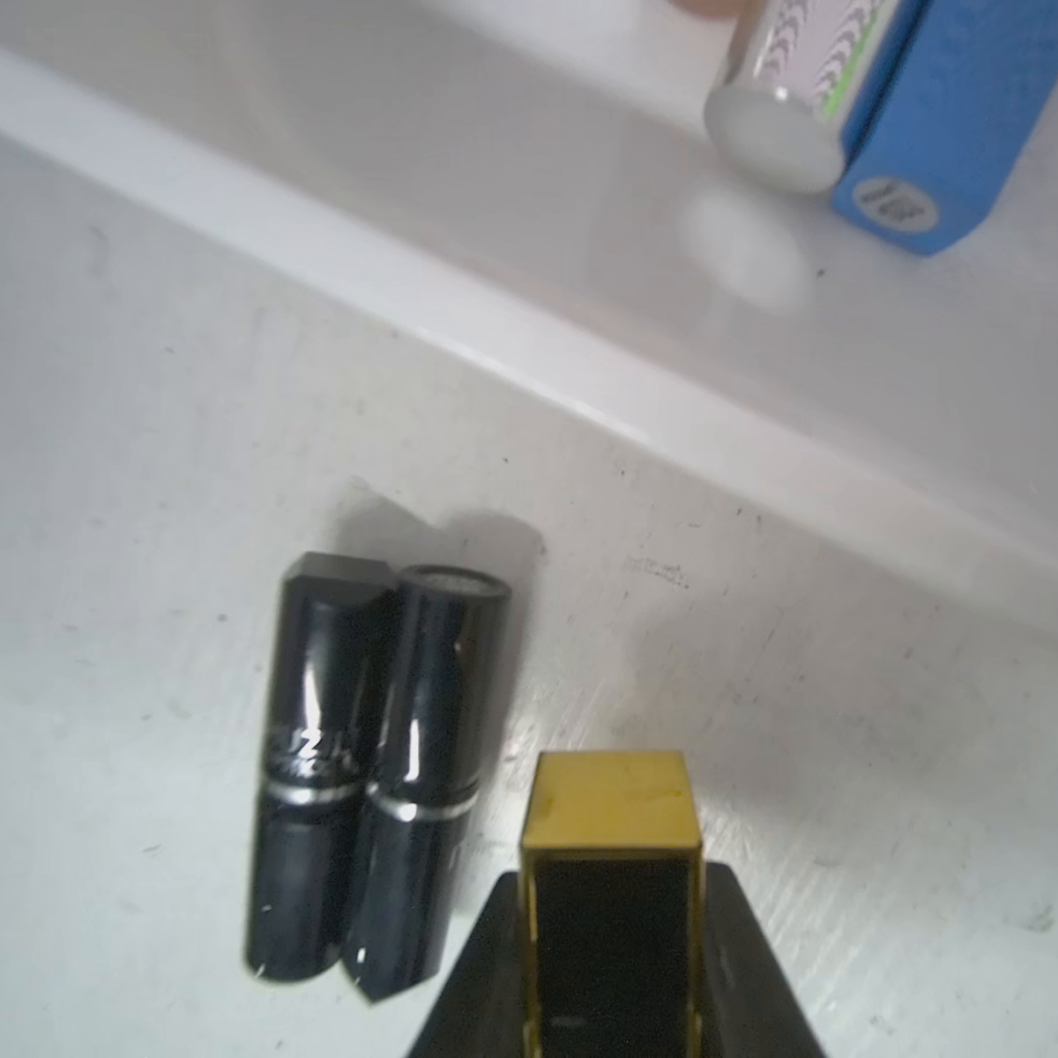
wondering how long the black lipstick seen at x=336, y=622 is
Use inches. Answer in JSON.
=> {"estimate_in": 3.1}
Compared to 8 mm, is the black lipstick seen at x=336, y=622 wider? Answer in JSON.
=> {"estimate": true}
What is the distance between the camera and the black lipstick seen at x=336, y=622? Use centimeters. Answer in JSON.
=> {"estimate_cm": 10.6}
